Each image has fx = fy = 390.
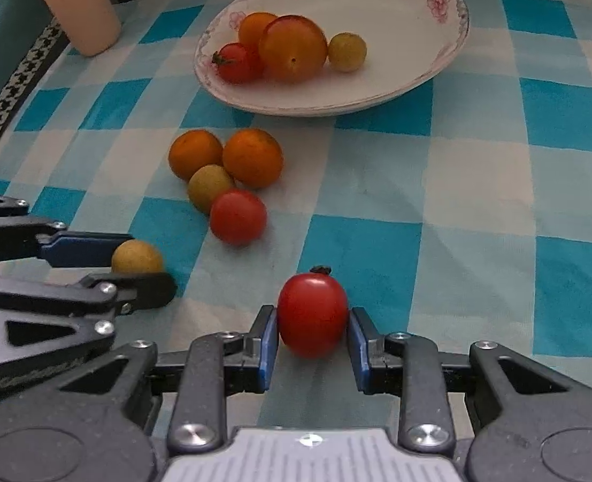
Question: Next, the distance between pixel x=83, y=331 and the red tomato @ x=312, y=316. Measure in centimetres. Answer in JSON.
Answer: {"estimate_cm": 8.2}

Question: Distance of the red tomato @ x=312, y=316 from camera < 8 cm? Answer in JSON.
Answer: {"estimate": false}

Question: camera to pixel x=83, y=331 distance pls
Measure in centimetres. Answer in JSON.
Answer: {"estimate_cm": 12.4}

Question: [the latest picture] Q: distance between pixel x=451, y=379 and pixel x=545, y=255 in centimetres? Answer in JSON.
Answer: {"estimate_cm": 11.0}

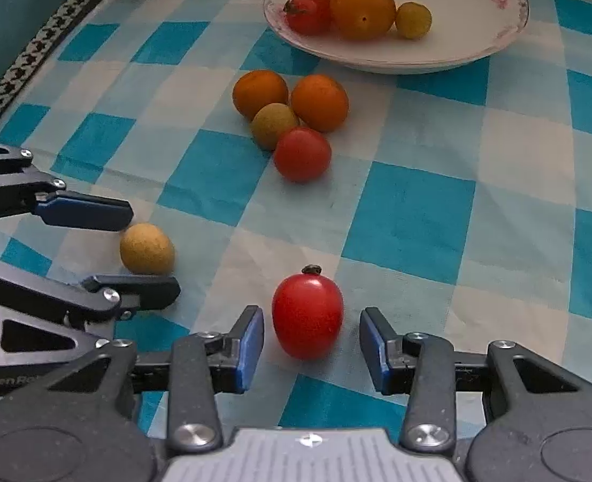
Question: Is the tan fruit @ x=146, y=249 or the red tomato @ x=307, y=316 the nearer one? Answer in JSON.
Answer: {"estimate": "red tomato"}

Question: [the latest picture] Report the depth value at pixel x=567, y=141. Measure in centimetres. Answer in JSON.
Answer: {"estimate_cm": 18.6}

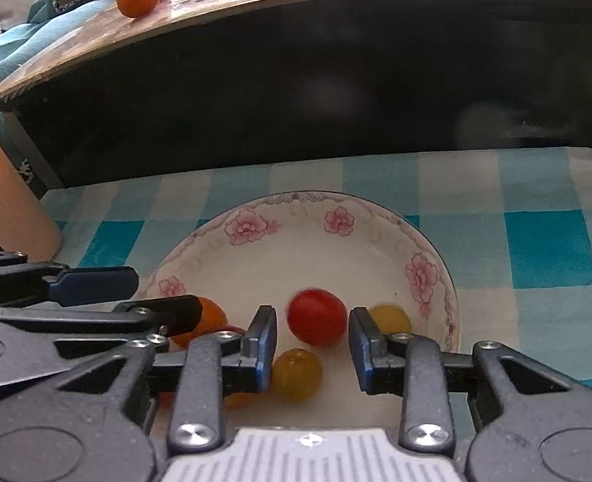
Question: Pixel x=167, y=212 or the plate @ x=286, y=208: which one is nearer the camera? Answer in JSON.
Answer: {"estimate": "plate @ x=286, y=208"}

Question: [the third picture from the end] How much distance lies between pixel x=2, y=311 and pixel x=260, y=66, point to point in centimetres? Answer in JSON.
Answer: {"estimate_cm": 20.5}

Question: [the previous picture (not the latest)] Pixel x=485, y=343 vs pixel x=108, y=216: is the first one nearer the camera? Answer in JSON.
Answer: {"estimate": true}

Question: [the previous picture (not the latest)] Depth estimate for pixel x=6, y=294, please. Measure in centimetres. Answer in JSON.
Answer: {"estimate_cm": 11.3}

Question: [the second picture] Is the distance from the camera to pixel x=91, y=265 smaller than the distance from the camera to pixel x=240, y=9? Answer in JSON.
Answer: {"estimate": true}

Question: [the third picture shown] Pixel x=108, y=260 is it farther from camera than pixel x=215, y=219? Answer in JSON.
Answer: {"estimate": true}

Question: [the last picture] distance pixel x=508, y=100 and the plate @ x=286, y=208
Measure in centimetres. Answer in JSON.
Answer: {"estimate_cm": 16.3}

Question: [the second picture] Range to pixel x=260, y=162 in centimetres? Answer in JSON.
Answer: {"estimate_cm": 22.2}

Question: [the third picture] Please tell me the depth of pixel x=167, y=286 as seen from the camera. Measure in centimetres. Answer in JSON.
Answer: {"estimate_cm": 24.1}

